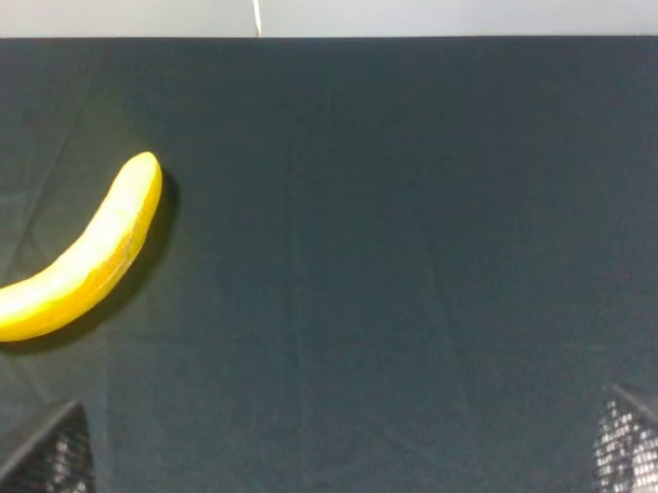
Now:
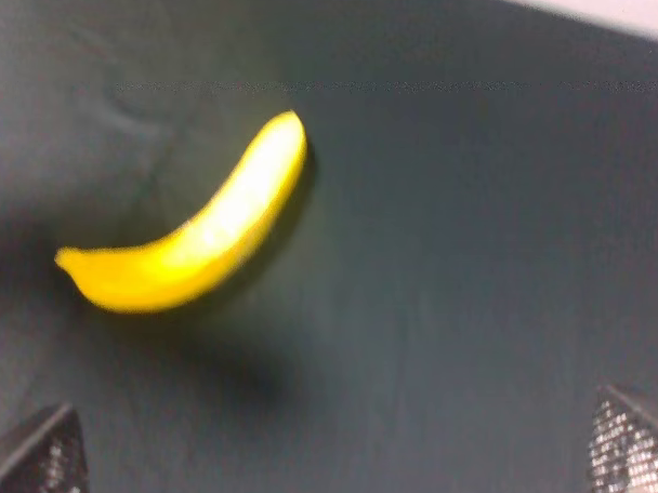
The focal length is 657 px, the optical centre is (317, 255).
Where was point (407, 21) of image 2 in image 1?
[227, 71]
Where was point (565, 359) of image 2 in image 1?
[427, 272]
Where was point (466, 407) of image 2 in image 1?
[356, 329]
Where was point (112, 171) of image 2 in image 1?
out of view
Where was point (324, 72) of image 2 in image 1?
[165, 121]
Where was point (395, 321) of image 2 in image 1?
[277, 283]
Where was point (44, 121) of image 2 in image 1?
out of view
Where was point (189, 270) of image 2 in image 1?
[76, 283]
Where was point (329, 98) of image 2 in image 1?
[175, 138]
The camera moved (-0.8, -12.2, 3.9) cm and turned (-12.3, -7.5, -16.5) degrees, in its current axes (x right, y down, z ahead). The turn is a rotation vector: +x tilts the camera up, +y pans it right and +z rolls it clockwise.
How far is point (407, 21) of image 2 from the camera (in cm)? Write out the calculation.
In image 1: (227, 71)
Lens distortion: small
Without the rotation = (227, 71) rotated by (12.3, 7.5, 16.5) degrees = (391, -98)
Shift in y = -98 - 21 = -119 px
Pixels from centre = -98 - 255 = -353 px
Depth = (focal length × move down - pixels from centre × move ahead) / shift = (657 × (-12.2) - (-353) × 3.9) / (-119) = (-8015.4 - (-1376.7)) / (-119) = -6638.7 / (-119) = 55.8 cm
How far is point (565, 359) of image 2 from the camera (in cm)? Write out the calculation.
In image 1: (427, 272)
Lens distortion: small
Without the rotation = (427, 272) rotated by (12.3, 7.5, 16.5) degrees = (530, 175)
Shift in y = 175 - 359 = -184 px
Pixels from centre = 175 - 255 = -80 px
Depth = (focal length × move down - pixels from centre × move ahead) / shift = (657 × (-12.2) - (-80) × 3.9) / (-184) = (-8015.4 - (-312)) / (-184) = -7703.4 / (-184) = 41.9 cm
